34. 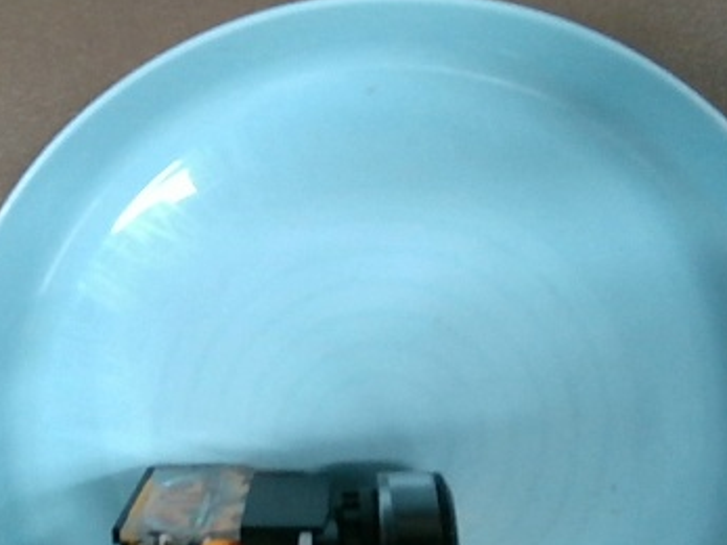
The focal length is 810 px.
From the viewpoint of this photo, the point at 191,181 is 167 millimetres away.
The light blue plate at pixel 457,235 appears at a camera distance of 172 millimetres.
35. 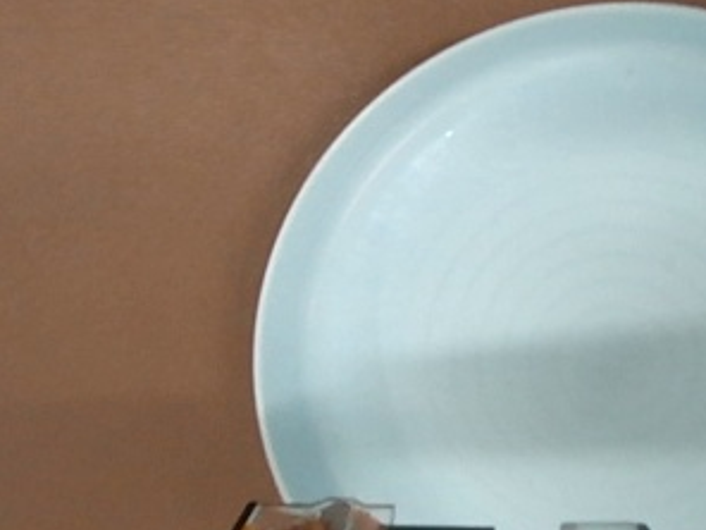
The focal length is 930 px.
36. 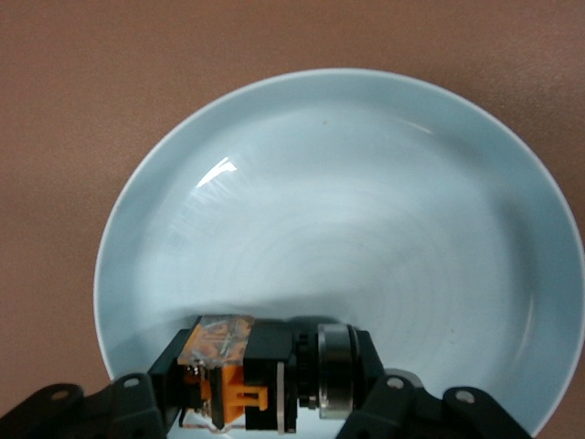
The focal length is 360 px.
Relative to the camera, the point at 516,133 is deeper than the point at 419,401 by 31 millimetres.
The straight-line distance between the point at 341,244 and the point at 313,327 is 37 millimetres.
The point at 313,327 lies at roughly 149 millimetres from the camera.
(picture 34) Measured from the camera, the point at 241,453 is 179 millimetres away.
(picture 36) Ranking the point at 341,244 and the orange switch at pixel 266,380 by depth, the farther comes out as the point at 341,244.
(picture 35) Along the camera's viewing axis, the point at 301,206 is 233 millimetres out.
